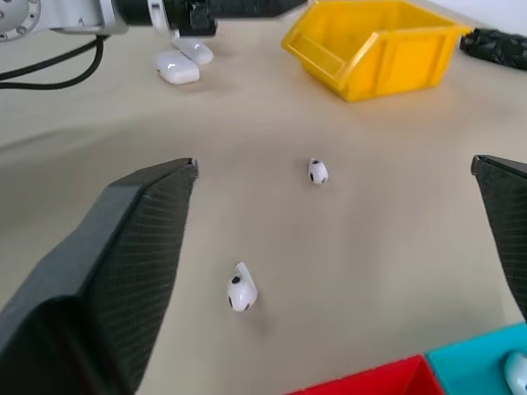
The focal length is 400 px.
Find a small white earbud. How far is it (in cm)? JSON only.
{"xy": [242, 290], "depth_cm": 22.1}
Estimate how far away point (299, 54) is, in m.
0.489
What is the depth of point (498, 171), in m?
0.091
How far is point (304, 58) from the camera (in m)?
0.483
